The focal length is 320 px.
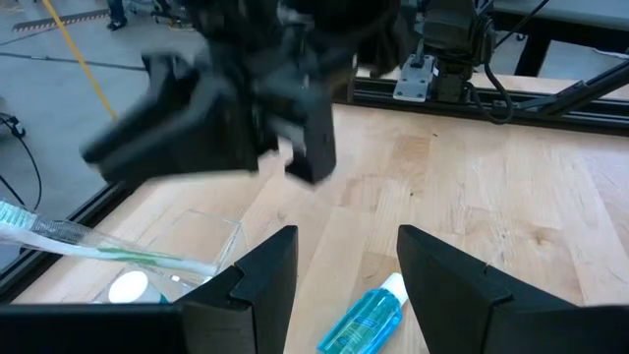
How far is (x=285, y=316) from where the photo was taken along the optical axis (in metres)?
0.087

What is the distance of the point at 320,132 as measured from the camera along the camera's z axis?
0.507 ft

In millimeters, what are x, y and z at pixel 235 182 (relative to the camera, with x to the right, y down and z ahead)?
(-103, 3, 402)

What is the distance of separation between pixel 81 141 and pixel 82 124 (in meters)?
0.247

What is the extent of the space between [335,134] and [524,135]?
0.262 m

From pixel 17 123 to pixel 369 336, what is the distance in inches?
114.02

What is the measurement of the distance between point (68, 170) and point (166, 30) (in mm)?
2490

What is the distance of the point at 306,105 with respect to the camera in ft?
0.461

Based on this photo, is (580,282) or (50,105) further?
(50,105)

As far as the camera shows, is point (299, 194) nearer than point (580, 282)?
No

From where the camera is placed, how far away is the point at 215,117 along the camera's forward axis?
0.548ft

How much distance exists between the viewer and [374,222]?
0.337 meters

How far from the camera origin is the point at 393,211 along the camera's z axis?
34.8 centimetres

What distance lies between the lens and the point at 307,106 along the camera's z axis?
141mm

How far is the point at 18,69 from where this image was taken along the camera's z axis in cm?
308.5

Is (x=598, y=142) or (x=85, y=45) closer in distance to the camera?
(x=598, y=142)

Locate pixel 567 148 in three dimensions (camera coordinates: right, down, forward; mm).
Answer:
(325, -41, 409)

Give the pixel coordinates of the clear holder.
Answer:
(188,250)
